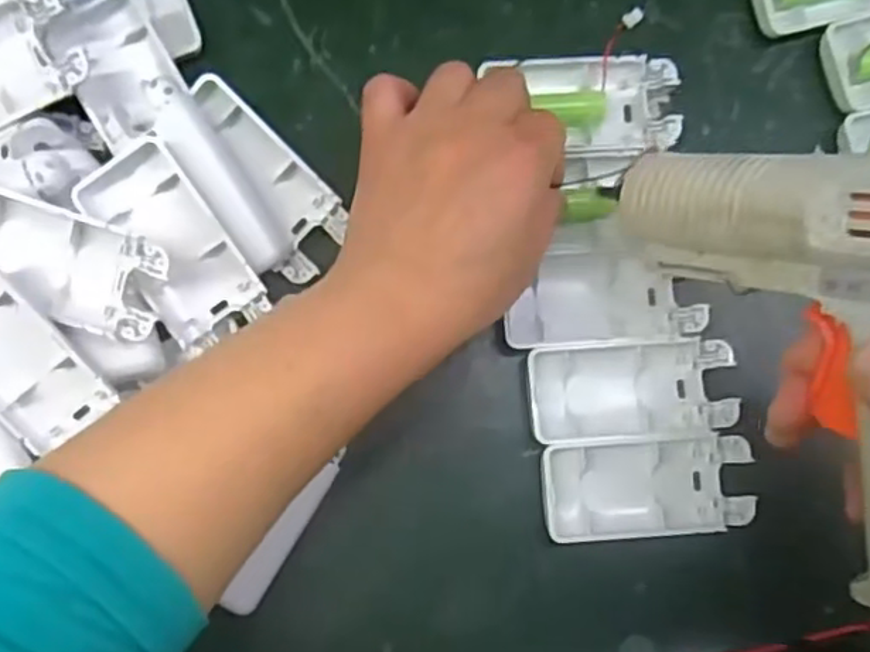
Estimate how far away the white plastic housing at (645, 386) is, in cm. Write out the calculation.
Opposite edges: (531, 413), (739, 399)
Physical size ≈ 9.7 cm
Apparent size = √((739 − 531)² + (413 − 399)²) = 208 px
Focal length ≈ 820 px
Depth = focal length × physical size ÷ apparent size = 820 × 9.7 ÷ 208 = 38.2 cm
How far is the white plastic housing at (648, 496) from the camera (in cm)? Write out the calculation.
Opposite edges: (544, 512), (755, 496)
Physical size ≈ 9.8 cm
Apparent size = √((755 − 544)² + (512 − 496)²) = 212 px
Depth = focal length × physical size ÷ apparent size = 820 × 9.8 ÷ 212 = 37.9 cm
